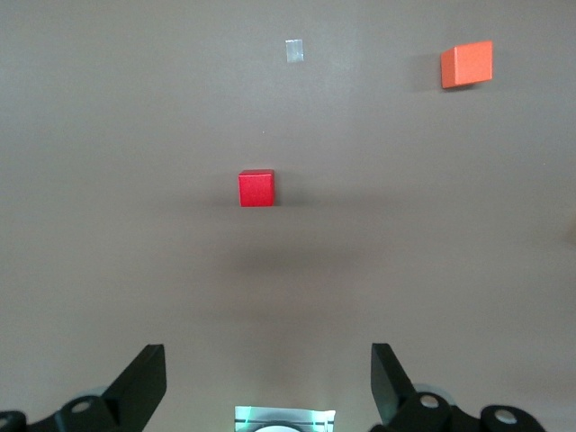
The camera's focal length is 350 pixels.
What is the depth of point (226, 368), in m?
0.65
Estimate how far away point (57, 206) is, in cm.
57.8
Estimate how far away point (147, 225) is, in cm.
58.3
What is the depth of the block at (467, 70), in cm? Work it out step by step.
True size ≈ 5.1 cm
Edge pixels: (464, 45), (470, 84)
Size in pixels = sqrt((470 - 464)^2 + (84 - 45)^2) = 39 px
Distance = focal length * true size / size in pixels = 350 * 5.1 / 39 = 45.8 cm
